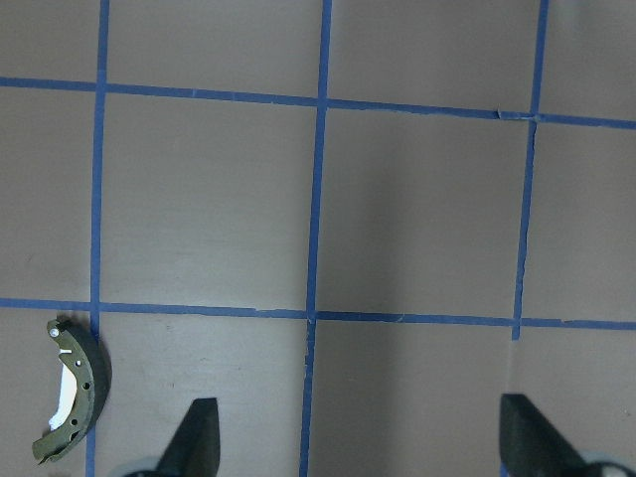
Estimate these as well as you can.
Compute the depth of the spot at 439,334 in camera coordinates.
540 millimeters.
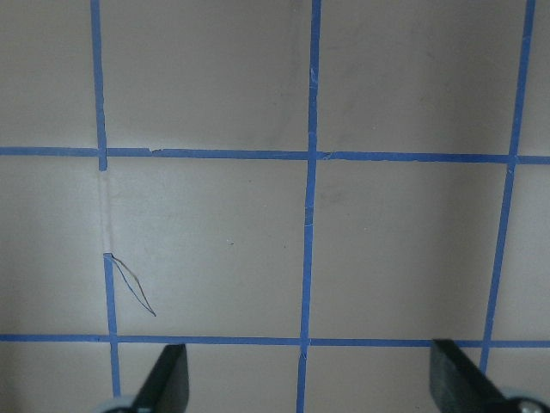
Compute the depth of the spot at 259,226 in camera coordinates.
492 millimeters.
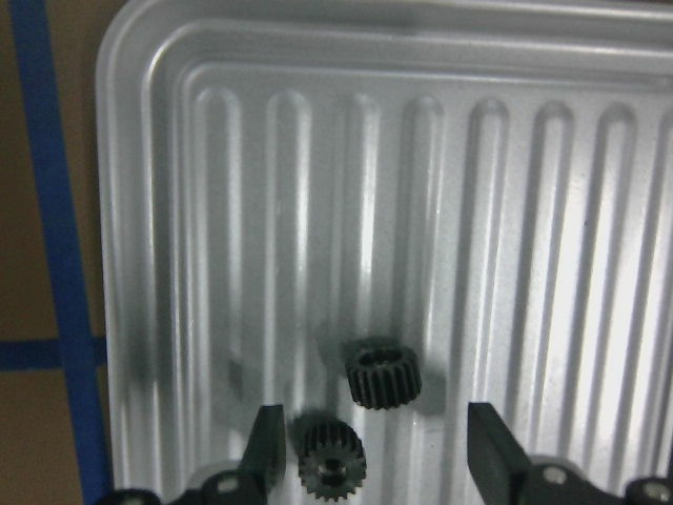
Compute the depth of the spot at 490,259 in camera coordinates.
161 millimeters.
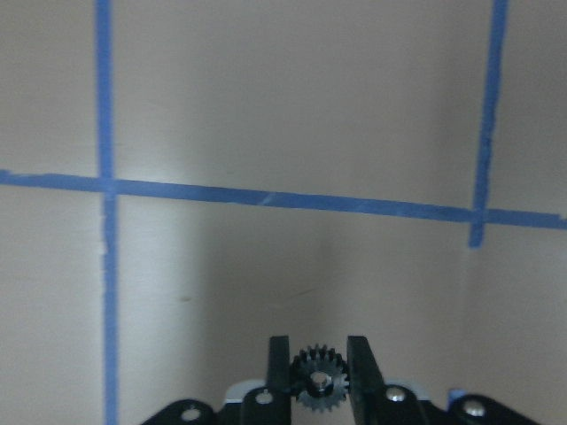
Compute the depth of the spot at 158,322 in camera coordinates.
308 millimeters.
